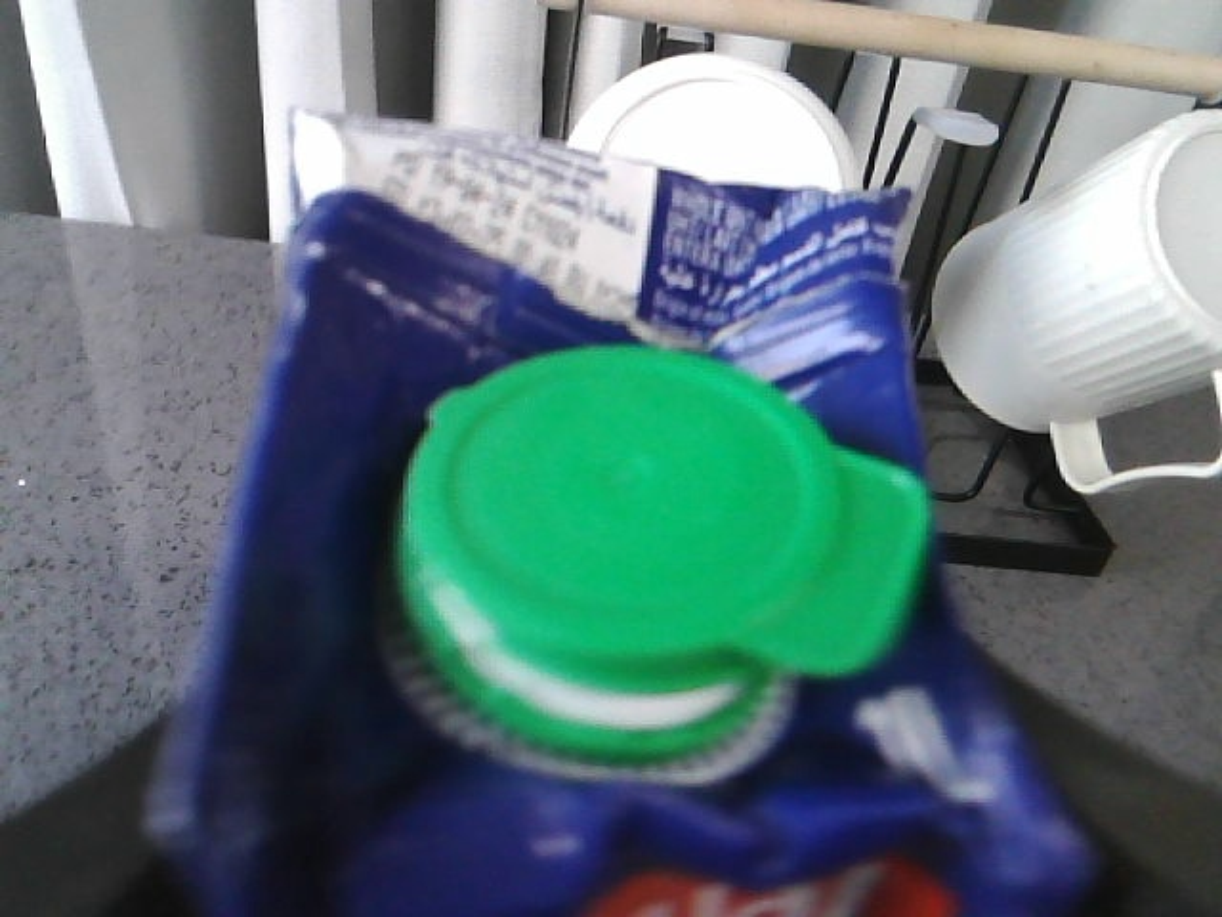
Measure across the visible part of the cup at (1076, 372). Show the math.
Physical span ≈ 10.5 cm
Endpoints: (1076, 180), (1076, 488)
Span in the image = 488 - 180 = 308 px
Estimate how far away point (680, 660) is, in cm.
6.4
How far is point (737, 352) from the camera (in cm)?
8.8
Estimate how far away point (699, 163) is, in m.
0.269
